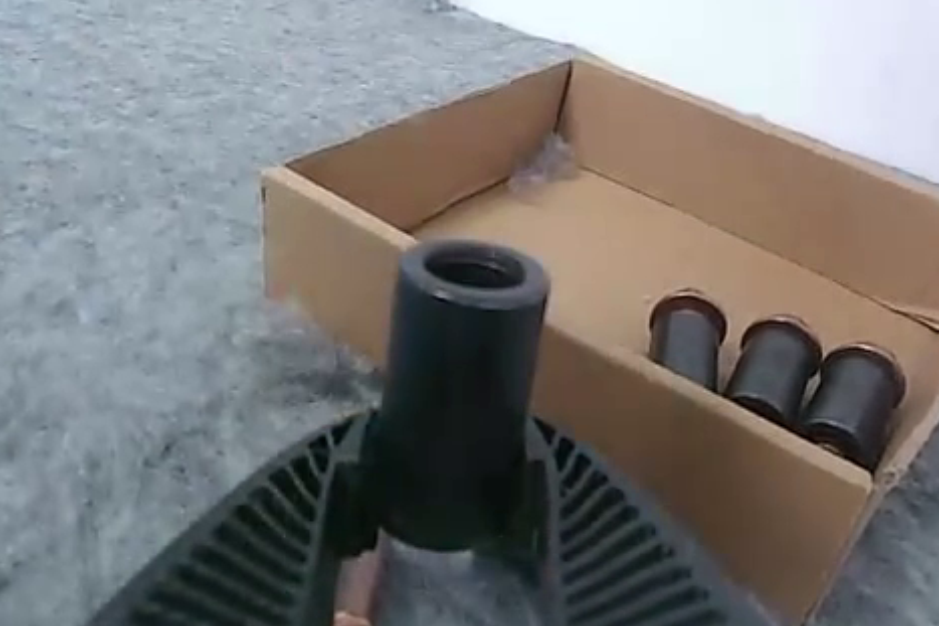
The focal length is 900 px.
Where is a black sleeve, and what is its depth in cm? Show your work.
Pixel: (461, 379)
Opposite edges: (430, 549), (476, 242)
Size in pixels = sqrt((476 - 430)^2 + (549 - 242)^2) = 310 px
Physical size: about 3.7 cm
Depth = focal length * physical size / size in pixels = 900 * 3.7 / 310 = 10.7 cm
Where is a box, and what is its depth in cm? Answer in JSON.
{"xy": [682, 449], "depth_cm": 17.3}
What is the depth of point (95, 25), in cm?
41.5
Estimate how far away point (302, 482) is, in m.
0.102
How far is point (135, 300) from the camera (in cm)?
23.3
